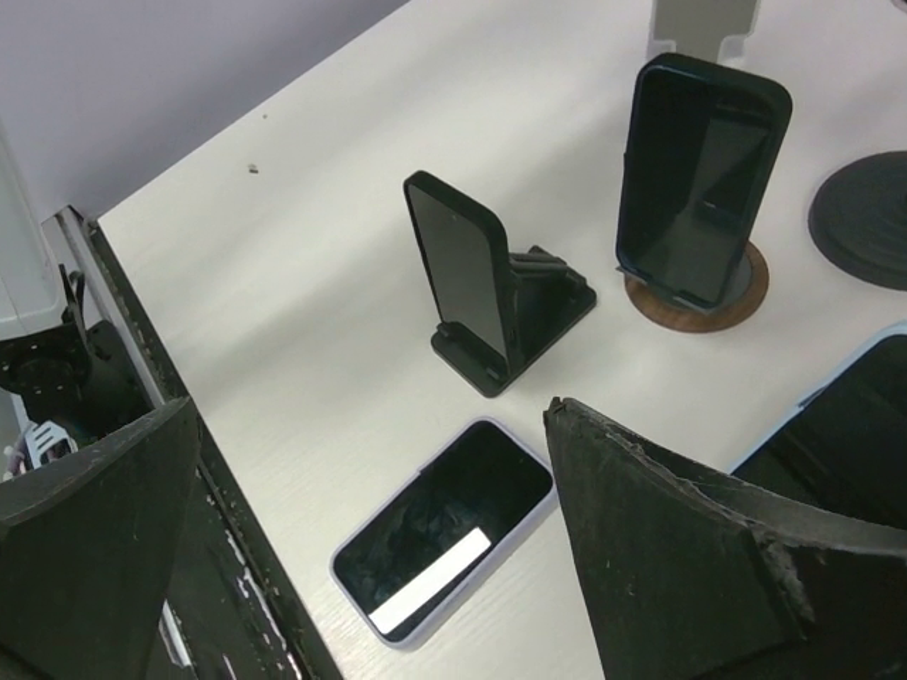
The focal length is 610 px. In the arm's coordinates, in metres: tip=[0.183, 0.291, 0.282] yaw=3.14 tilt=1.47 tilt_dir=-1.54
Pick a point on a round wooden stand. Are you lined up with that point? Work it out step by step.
Round wooden stand: at (666, 315)
Where the gripper would land, going straight down: (505, 604)
Gap right in the image ≈ 0.134 m
Gap up in the image ≈ 0.179 m
Image right, in the arm's axes = (cos(yaw), sin(yaw)) = (cos(3.14), sin(3.14)) = (-1.000, 0.002)
Image up, in the arm's axes = (-sin(yaw), cos(yaw)) = (-0.002, -1.000)
Move = gap right × image right + gap up × image up = 0.134 × (-1.000, 0.002) + 0.179 × (-0.002, -1.000) = (-0.134, -0.179) m
New position = tip + move = (0.183, 0.291) + (-0.134, -0.179) = (0.049, 0.112) m
Length of the move = √((-0.134)² + (-0.179)²) = 0.224 m
Lined up (within 0.02 m)? 0.224 ≥ 0.02, so no
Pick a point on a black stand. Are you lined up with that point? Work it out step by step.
Black stand: at (896, 208)
Where the gripper would land, going straight down: (505, 604)
Gap right in the image ≈ 0.288 m
Gap up in the image ≈ 0.226 m
Image right, in the arm's axes = (cos(yaw), sin(yaw)) = (cos(3.14), sin(3.14)) = (-1.000, 0.002)
Image up, in the arm's axes = (-sin(yaw), cos(yaw)) = (-0.002, -1.000)
Move = gap right × image right + gap up × image up = 0.288 × (-1.000, 0.002) + 0.226 × (-0.002, -1.000) = (-0.288, -0.225) m
New position = tip + move = (0.183, 0.291) + (-0.288, -0.225) = (-0.105, 0.066) m
Length of the move = √((-0.288)² + (-0.225)²) = 0.365 m
Lined up (within 0.02 m)? 0.365 ≥ 0.02, so no
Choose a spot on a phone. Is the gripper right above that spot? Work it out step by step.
Phone: at (437, 537)
Where the gripper would land, going straight down: (505, 604)
Gap right in the image ≈ -0.038 m
Gap up in the image ≈ 0.040 m
Image right, in the arm's axes = (cos(yaw), sin(yaw)) = (cos(3.14), sin(3.14)) = (-1.000, 0.002)
Image up, in the arm's axes = (-sin(yaw), cos(yaw)) = (-0.002, -1.000)
Move = gap right × image right + gap up × image up = -0.038 × (-1.000, 0.002) + 0.040 × (-0.002, -1.000) = (0.038, -0.040) m
New position = tip + move = (0.183, 0.291) + (0.038, -0.040) = (0.221, 0.251) m
Length of the move = √(0.038² + (-0.040)²) = 0.055 m
Lined up (within 0.02 m)? 0.055 ≥ 0.02, so no
